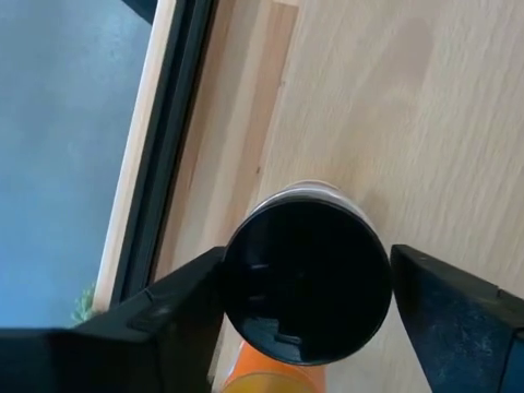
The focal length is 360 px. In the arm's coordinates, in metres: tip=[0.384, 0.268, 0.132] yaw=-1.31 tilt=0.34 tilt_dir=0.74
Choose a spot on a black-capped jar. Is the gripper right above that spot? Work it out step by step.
Black-capped jar: pixel (307, 275)
Where the gripper would land: (312, 261)
Gap right in the image ≈ 0.001 m
Gap up in the image ≈ 0.002 m
Image right, in the arm's axes = (cos(yaw), sin(yaw)) = (cos(-1.31), sin(-1.31)) = (0.258, -0.966)
Image up, in the arm's axes = (-sin(yaw), cos(yaw)) = (0.966, 0.258)
Move = gap right × image right + gap up × image up = 0.001 × (0.258, -0.966) + 0.002 × (0.966, 0.258) = (0.002, 0.000) m
Goal = tip + move = (0.384, 0.268) + (0.002, 0.000) = (0.386, 0.268) m
Length of the move = √(0.002² + 0.000²) = 0.002 m
Lined up (within 0.02 m)? 0.002 < 0.02, so yes
